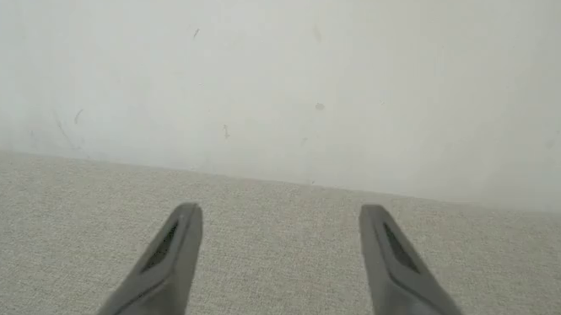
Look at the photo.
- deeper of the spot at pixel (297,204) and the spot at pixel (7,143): the spot at pixel (7,143)
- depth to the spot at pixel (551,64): 16.3 in
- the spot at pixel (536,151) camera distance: 18.2 in
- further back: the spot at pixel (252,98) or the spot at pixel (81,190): the spot at pixel (252,98)
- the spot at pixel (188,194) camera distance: 15.9 in
